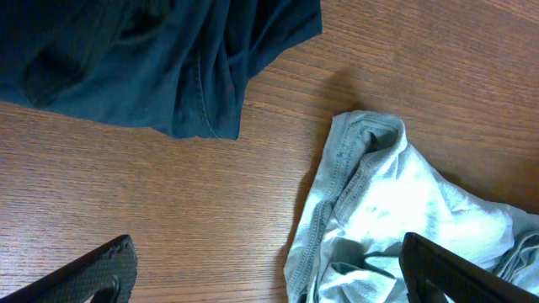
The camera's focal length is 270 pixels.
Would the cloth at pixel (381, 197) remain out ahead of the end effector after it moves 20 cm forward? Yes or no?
no

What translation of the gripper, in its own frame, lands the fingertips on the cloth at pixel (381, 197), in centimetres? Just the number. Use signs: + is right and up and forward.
[7.6, -3.8, 8.4]

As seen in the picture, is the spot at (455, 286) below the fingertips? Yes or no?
yes

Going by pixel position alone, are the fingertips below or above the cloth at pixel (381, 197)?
below

